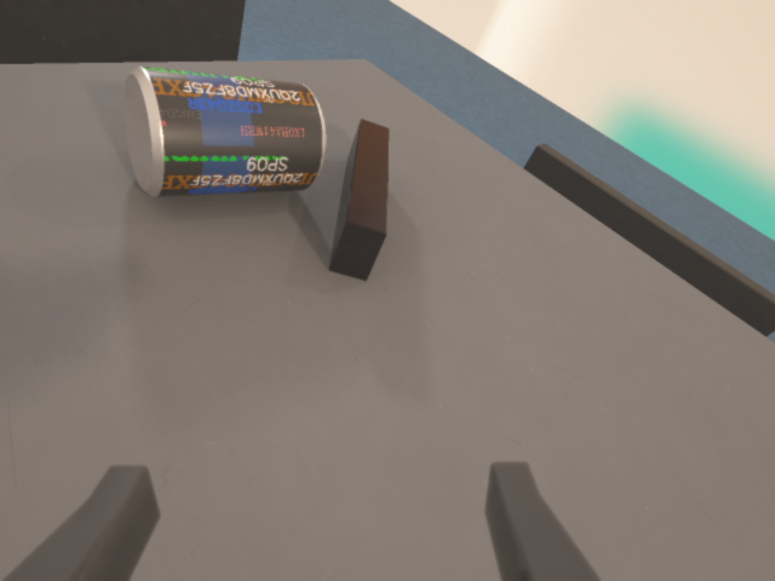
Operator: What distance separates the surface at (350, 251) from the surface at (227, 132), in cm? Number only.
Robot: 10.0
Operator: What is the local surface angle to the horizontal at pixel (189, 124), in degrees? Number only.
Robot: 50
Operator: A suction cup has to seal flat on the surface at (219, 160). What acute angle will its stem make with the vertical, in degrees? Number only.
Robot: 81
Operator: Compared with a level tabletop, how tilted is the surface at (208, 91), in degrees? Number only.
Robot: 17
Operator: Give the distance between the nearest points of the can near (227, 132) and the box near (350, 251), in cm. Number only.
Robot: 2.1
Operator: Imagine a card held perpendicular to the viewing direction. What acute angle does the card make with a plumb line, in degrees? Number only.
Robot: 40
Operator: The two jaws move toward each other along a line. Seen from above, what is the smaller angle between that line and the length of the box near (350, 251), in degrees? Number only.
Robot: 88
